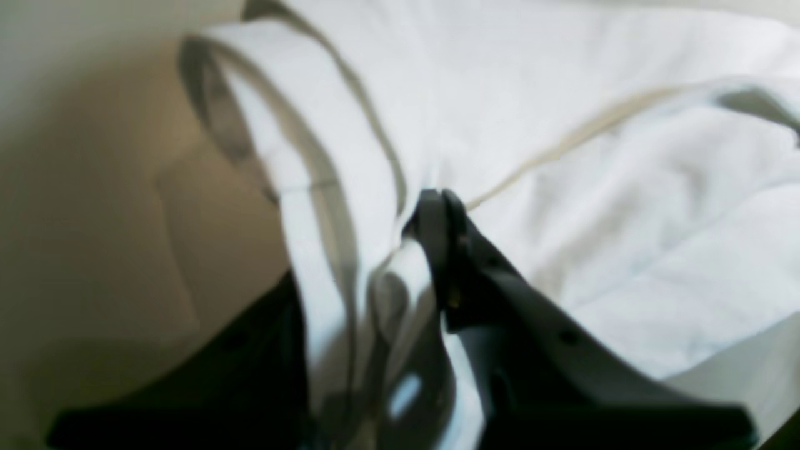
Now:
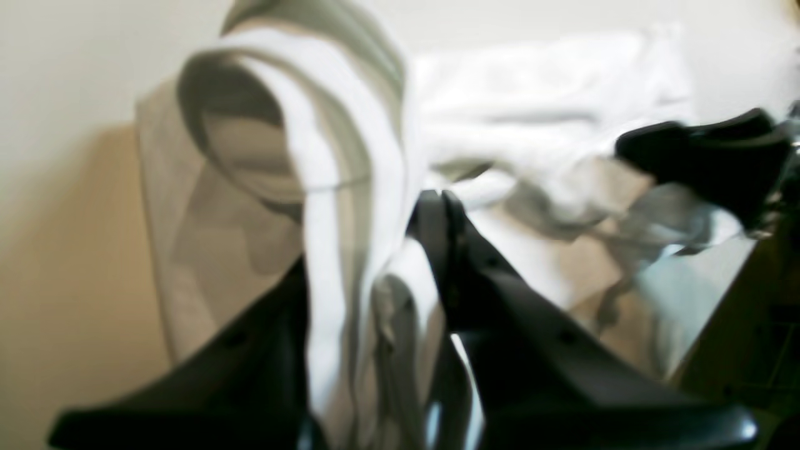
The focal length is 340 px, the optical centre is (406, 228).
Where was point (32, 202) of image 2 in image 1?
out of view
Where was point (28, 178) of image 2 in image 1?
out of view
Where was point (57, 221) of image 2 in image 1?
out of view
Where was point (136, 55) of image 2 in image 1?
out of view
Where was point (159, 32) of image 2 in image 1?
out of view
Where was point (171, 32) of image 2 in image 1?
out of view
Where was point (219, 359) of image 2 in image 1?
on the gripper
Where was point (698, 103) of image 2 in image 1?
out of view
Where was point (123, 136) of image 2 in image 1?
out of view
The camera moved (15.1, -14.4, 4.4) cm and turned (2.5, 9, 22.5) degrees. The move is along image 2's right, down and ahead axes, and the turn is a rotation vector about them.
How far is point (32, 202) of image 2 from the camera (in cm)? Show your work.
Match in image 1: out of view, so can't triangulate
Estimated depth ≈ 15.6 cm
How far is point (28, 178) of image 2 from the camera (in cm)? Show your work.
Match in image 1: out of view, so can't triangulate
Estimated depth ≈ 15.7 cm
